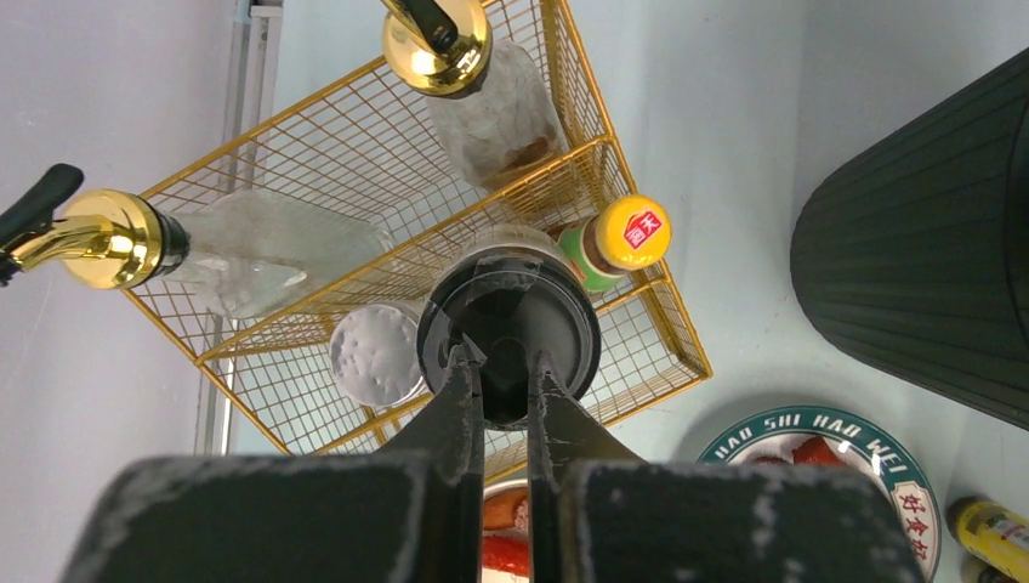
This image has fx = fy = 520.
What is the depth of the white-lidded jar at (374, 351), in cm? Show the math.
True span ≈ 5.6 cm
Edges: (369, 305), (381, 408)
Span in the image = √((381 - 369)² + (408 - 305)²) = 104 px
Depth = focal length · true span / span in the image = 520 · 5.6 / 104 = 28.0 cm
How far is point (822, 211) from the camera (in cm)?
38.7
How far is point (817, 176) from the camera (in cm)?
43.4
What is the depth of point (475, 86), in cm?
18.5
